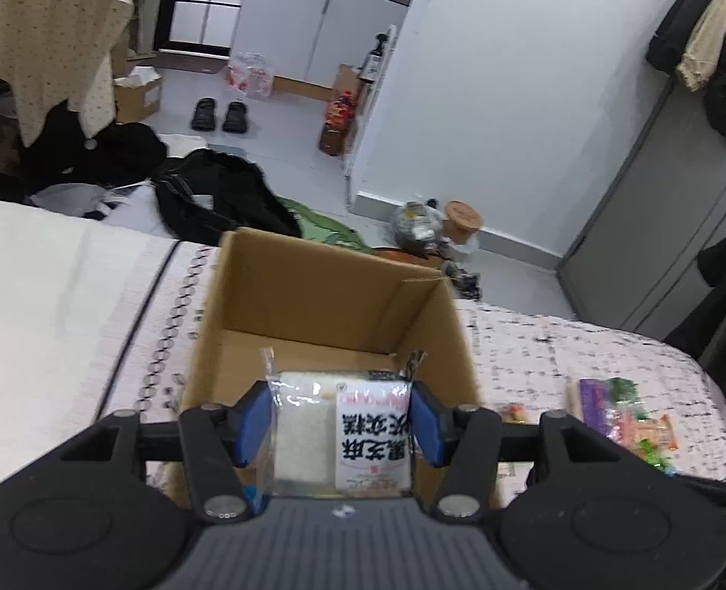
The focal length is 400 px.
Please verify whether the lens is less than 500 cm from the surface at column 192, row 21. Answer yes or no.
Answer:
Yes.
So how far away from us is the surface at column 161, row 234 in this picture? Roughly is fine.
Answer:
Depth: 83 cm.
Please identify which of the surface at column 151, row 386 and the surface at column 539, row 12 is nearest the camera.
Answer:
The surface at column 151, row 386.
